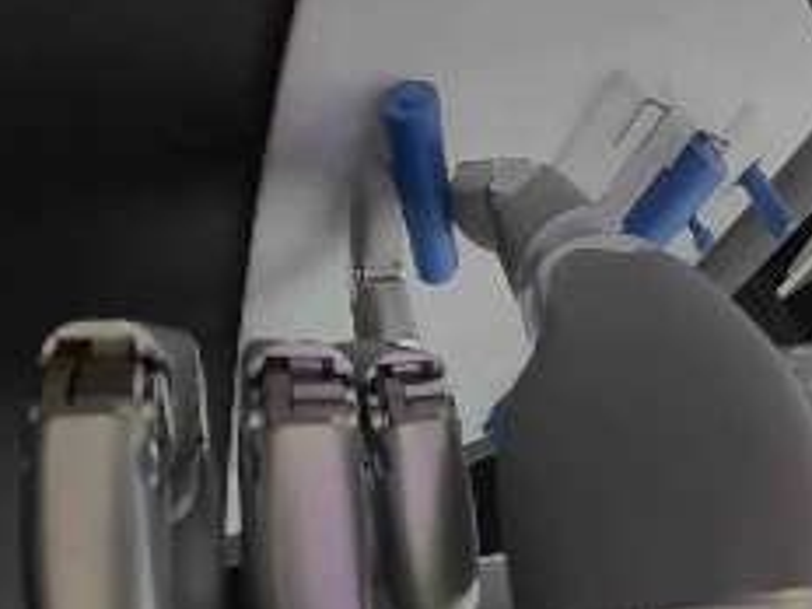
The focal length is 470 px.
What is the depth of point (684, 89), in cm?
18.2
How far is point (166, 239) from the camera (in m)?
0.110
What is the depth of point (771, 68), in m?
0.208
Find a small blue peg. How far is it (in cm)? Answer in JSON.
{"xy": [414, 173], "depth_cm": 11.9}
